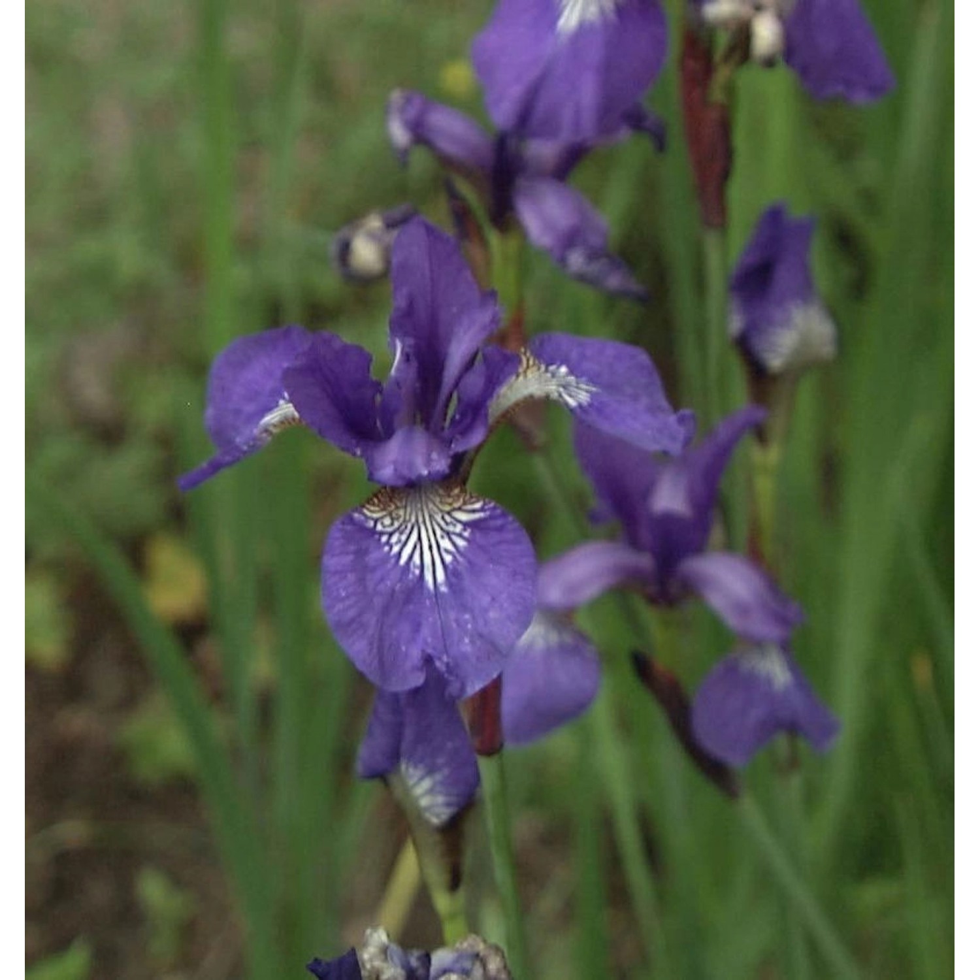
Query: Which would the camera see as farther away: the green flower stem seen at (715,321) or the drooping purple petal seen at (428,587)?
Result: green flower stem
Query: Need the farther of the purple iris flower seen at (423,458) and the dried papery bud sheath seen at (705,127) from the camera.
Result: dried papery bud sheath
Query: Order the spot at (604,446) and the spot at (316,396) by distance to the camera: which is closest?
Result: spot at (316,396)
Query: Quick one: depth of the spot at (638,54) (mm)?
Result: 437
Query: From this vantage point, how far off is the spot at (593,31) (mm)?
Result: 433
